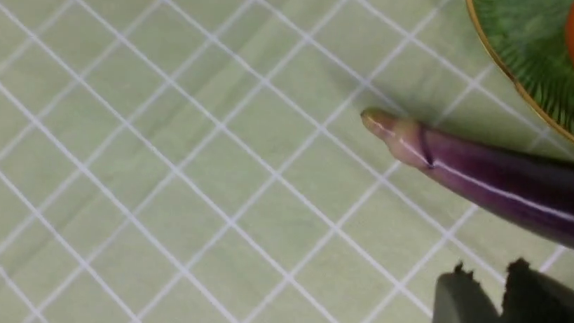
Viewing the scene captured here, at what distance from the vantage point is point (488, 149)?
35.0 cm

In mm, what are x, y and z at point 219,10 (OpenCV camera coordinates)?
(-45, -101, 423)

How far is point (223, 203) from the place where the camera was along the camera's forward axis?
386mm

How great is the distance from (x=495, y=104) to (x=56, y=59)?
0.285 metres

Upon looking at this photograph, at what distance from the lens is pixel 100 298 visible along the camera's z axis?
1.237ft

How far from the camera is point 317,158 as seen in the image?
1.274 feet

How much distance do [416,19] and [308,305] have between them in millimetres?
189

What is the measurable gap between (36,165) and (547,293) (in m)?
0.367

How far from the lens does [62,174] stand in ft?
1.318

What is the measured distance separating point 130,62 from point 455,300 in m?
0.356

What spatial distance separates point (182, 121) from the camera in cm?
40.4

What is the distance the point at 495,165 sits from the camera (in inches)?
13.58

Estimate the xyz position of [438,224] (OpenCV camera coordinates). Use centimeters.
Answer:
(8.6, 3.6, 37.1)

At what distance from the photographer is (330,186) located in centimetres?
38.3

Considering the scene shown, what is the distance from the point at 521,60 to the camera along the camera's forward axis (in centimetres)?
37.9

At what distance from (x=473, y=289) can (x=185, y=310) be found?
11.39 inches

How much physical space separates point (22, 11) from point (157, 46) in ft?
0.349

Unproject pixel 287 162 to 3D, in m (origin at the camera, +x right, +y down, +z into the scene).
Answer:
(0.000, 0.000, 0.390)
